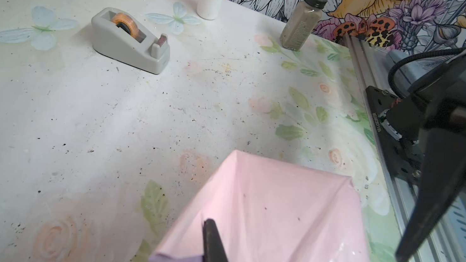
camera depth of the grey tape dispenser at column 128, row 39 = 31.9 cm
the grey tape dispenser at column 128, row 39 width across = 6.4 cm
